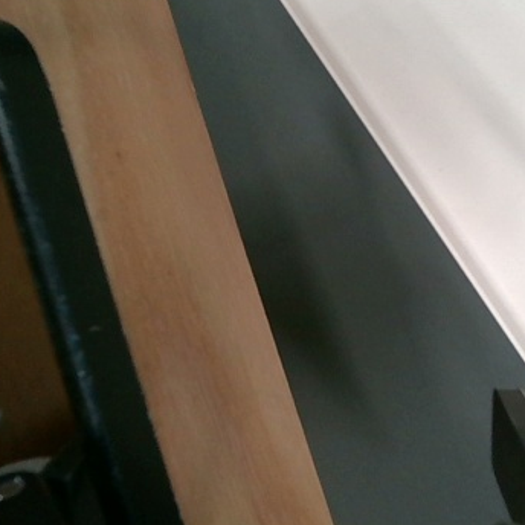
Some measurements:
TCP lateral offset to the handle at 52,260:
0.05 m left
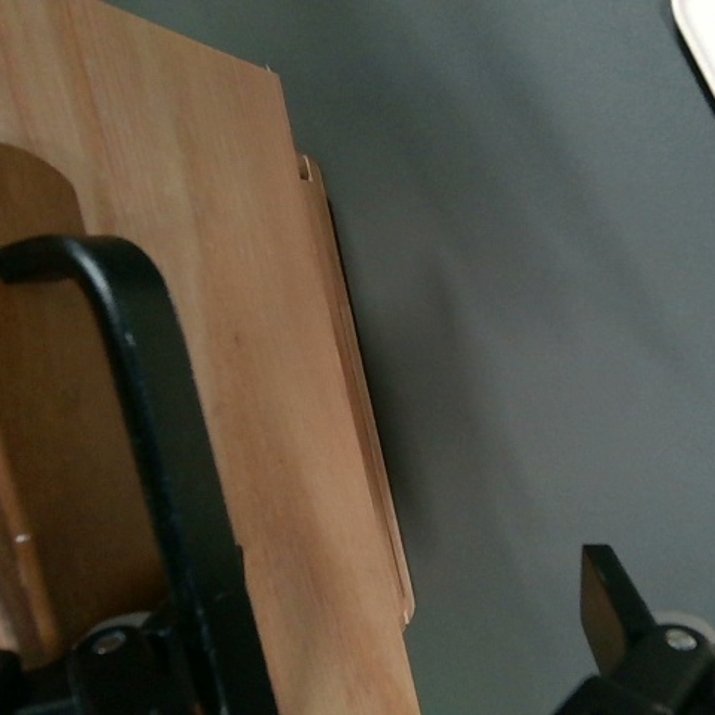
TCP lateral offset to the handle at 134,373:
0.04 m left
